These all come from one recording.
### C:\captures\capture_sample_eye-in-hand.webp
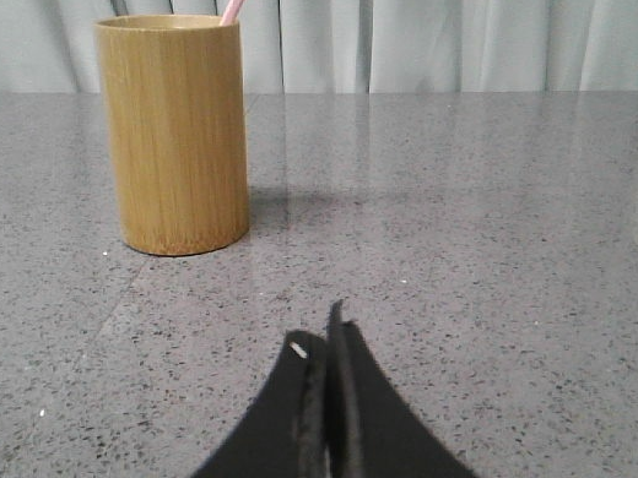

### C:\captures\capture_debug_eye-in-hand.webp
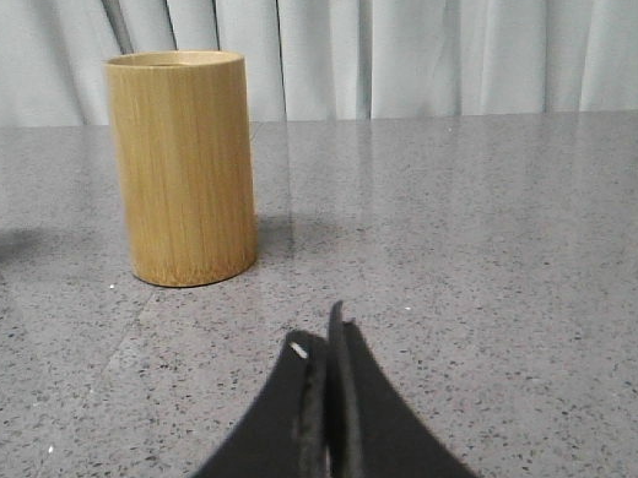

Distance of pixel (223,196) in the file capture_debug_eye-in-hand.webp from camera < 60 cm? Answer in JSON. {"result": true}
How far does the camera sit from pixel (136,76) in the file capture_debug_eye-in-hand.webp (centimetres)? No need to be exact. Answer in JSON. {"result_cm": 31}
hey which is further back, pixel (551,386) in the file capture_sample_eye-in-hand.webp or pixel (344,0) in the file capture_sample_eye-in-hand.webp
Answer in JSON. {"result": "pixel (344,0) in the file capture_sample_eye-in-hand.webp"}
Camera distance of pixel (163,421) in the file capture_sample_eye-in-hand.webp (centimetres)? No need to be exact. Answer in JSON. {"result_cm": 24}
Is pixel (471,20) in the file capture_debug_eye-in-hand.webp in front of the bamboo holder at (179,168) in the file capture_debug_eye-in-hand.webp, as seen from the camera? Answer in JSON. {"result": false}
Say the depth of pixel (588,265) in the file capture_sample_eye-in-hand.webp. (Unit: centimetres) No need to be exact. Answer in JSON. {"result_cm": 34}
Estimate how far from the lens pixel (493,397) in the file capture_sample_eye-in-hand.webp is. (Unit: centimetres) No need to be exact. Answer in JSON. {"result_cm": 25}
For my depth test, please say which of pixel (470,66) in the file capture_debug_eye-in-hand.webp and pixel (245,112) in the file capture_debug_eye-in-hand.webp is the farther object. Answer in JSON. {"result": "pixel (470,66) in the file capture_debug_eye-in-hand.webp"}
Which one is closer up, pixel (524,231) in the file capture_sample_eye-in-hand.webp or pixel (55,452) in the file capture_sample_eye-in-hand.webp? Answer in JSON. {"result": "pixel (55,452) in the file capture_sample_eye-in-hand.webp"}
